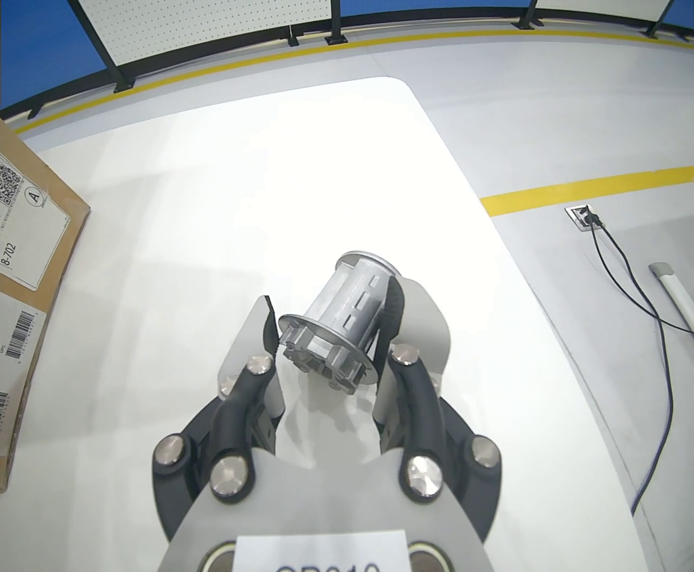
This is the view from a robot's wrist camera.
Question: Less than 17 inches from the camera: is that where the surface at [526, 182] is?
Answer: No

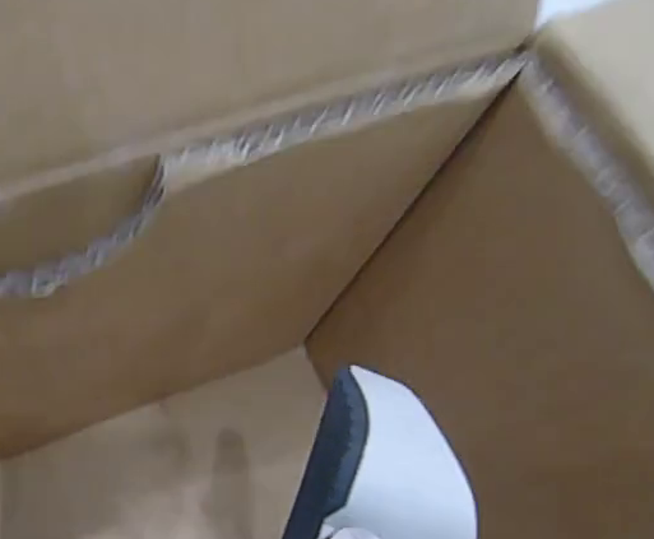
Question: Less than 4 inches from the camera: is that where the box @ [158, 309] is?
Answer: No

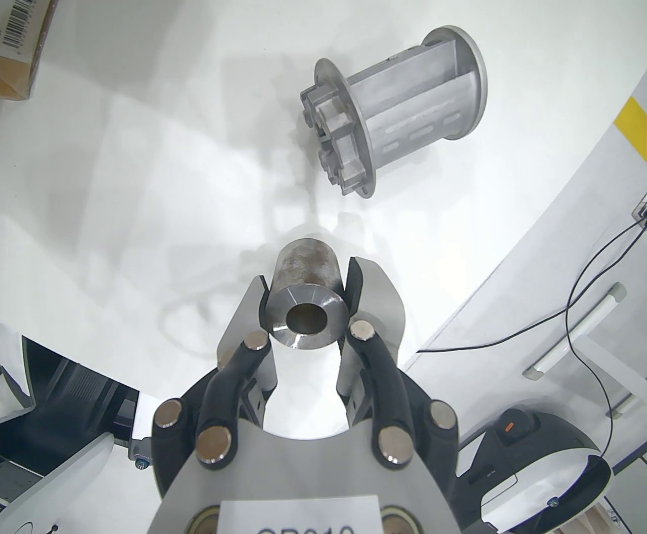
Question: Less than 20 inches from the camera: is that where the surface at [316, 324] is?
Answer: Yes

